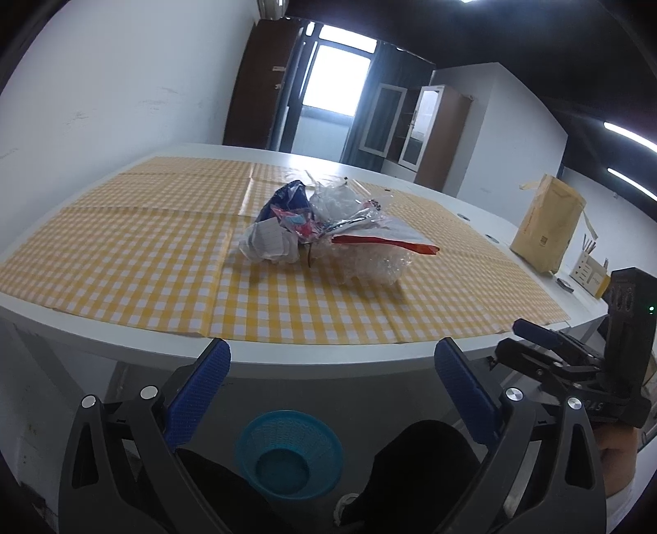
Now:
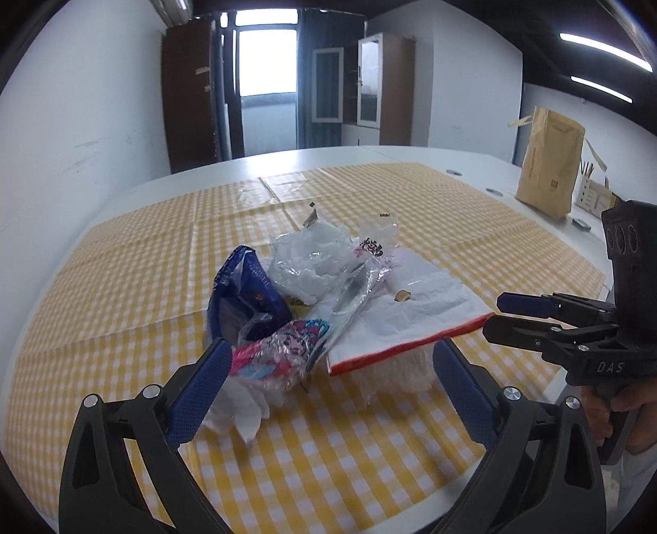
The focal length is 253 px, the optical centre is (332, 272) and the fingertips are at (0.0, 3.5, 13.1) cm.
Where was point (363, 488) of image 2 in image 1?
[328, 320]
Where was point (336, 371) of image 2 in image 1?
[334, 242]
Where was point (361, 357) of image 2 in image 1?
[352, 237]
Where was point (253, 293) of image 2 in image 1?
[296, 206]
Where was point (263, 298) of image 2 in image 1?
[302, 209]
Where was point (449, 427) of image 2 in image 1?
[396, 315]
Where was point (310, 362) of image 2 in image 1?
[322, 233]
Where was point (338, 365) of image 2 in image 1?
[339, 237]
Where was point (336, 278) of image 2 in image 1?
[349, 215]
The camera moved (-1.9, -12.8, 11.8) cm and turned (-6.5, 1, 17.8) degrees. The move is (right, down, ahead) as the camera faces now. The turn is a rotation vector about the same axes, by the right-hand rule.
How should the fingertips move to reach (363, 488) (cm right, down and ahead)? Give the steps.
In image 1: (328, 320)
Lens distortion: too large to triangulate
Estimated depth ≈ 12.3 cm
Right of the camera ≈ 2.1 cm
Down from the camera ≈ 14.6 cm
Offset = (right, down, depth) - fingertips = (2.1, 14.6, 12.3) - (0.0, 3.5, 13.1) = (2.1, 11.1, -0.8) cm
Would closing now pinch that exact spot? no
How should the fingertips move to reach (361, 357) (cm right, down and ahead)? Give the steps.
In image 1: (352, 237)
Lens distortion: small
Without the rotation = (352, 237) rotated by (6.5, -1, -17.8) degrees = (332, 204)
Disparity in y = 204 - 357 = -153 px
Pixels from centre = 204 - 272 = -68 px
Depth = (focal length · move down - pixels from centre · move ahead) / disparity = (253 · (-12.8) - (-68) · 11.8) / (-153) = (-3238.4 - (-802.4)) / (-153) = -2436 / (-153) = 15.9 cm
Right of the camera ≈ 1.9 cm
Down from the camera ≈ 5.6 cm
Offset = (right, down, depth) - fingertips = (1.9, 5.6, 15.9) - (0.0, 3.5, 13.1) = (1.9, 2.1, 2.8) cm
Would closing now pinch that exact spot? no
